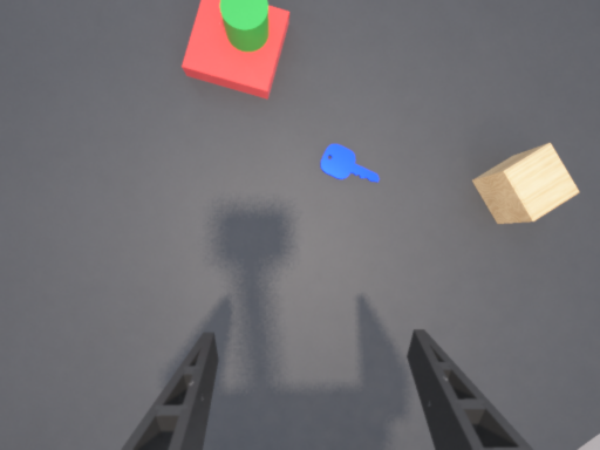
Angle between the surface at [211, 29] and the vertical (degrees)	90°
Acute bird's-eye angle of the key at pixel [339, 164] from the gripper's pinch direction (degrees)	25°
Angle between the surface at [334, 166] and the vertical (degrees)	89°
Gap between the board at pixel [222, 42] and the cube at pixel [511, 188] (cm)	18.3 cm
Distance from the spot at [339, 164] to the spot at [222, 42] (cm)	13.0 cm
